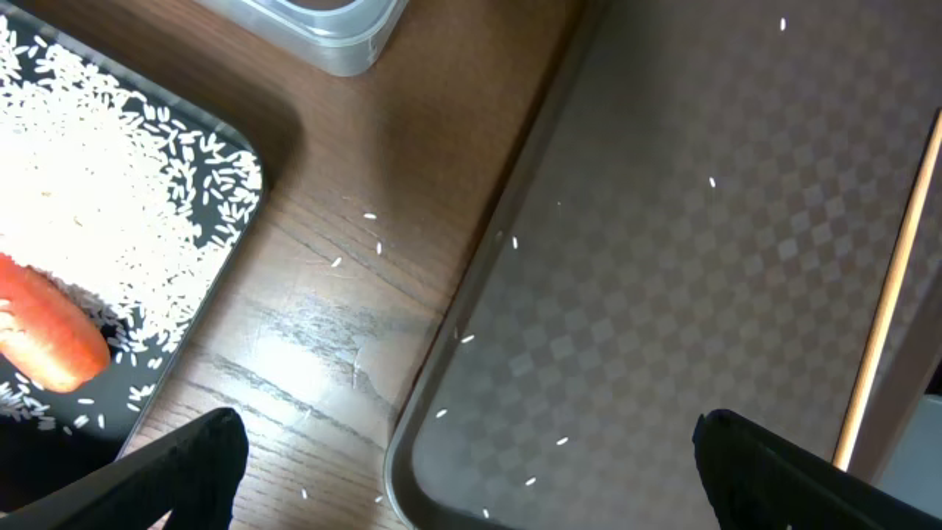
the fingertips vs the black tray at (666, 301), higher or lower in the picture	lower
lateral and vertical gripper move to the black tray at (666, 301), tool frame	right 11.0 cm / down 6.6 cm
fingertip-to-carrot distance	21.3 cm
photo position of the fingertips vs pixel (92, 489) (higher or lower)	higher
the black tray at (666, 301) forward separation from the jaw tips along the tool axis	16.6 cm
